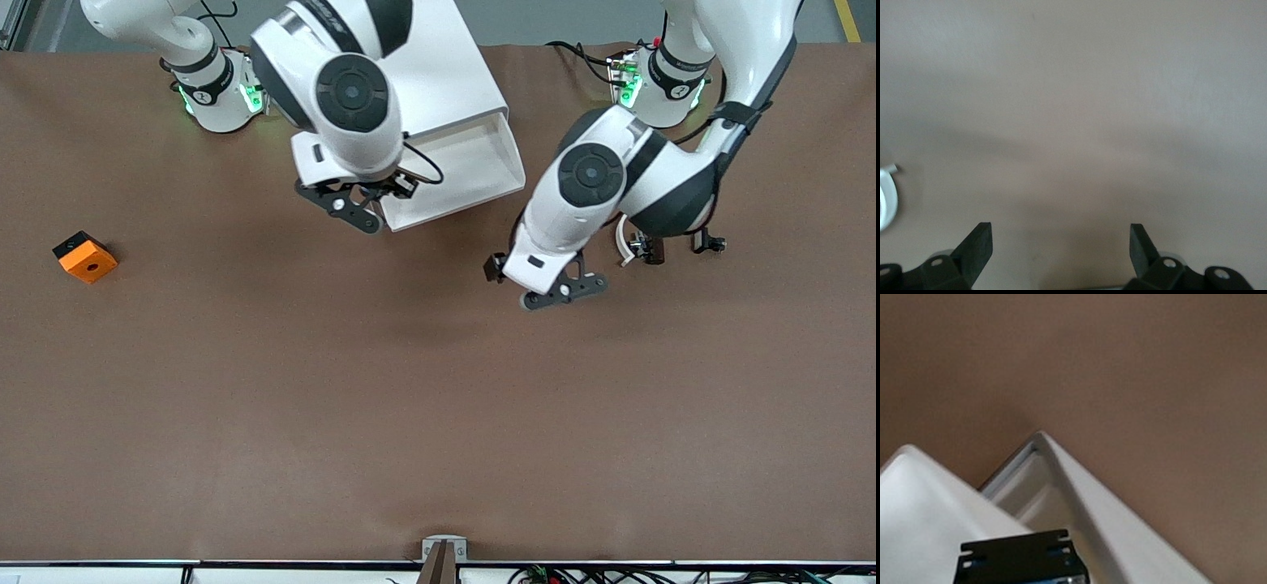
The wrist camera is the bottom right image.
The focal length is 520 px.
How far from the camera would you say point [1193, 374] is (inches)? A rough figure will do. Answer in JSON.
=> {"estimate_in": 20}
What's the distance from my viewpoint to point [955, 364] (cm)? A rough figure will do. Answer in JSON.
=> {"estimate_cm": 44}
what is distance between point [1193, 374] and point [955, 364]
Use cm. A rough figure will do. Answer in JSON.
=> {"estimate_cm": 22}
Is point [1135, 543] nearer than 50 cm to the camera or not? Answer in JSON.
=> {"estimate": true}
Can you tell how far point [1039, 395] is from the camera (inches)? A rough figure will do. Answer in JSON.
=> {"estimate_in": 19}
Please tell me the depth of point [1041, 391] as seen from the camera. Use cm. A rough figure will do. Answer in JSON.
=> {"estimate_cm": 47}
